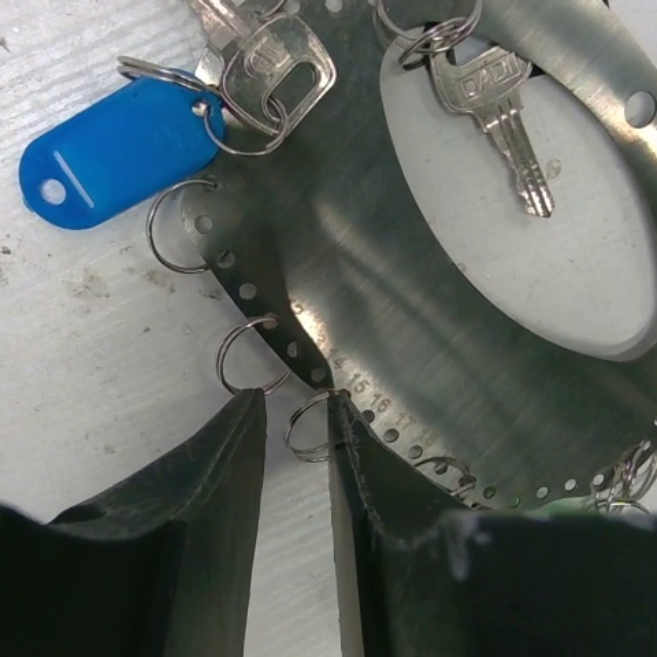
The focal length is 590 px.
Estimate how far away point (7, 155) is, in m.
0.131
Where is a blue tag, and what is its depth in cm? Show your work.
Position in the image: (132, 147)
Edge pixels: (26, 200), (216, 99)
Size in pixels = √((216 - 26)² + (200 - 99)²) = 215 px
Physical size ≈ 4.8 cm
Depth = focal length · physical size / size in pixels = 590 · 4.8 / 215 = 13.2 cm
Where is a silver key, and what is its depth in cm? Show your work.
Position in the image: (264, 48)
Edge pixels: (220, 73), (317, 38)
Size in pixels = √((317 - 220)² + (73 - 38)²) = 103 px
Physical size ≈ 2.4 cm
Depth = focal length · physical size / size in pixels = 590 · 2.4 / 103 = 13.7 cm
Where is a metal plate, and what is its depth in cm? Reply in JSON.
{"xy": [482, 396], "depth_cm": 16.9}
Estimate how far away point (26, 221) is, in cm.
13.6
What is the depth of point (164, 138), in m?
0.129
